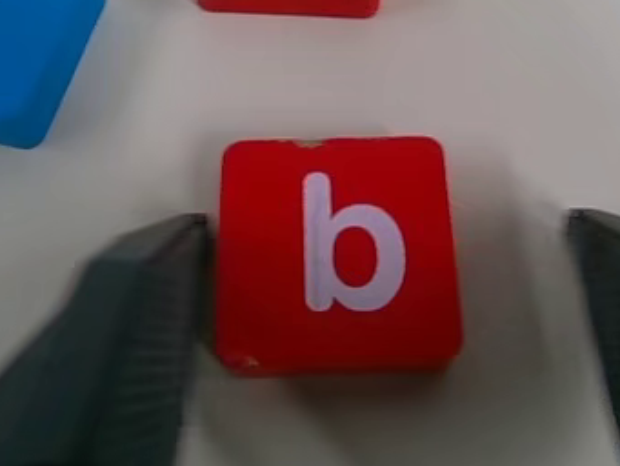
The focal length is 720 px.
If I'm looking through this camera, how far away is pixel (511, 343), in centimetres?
10.3 centimetres
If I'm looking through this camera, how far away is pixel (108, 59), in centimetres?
12.0 centimetres
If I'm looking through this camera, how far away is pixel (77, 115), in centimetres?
11.6 centimetres
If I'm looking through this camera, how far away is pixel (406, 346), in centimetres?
9.2 centimetres
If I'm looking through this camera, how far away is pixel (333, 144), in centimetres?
10.1 centimetres
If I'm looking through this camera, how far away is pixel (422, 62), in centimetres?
12.0 centimetres
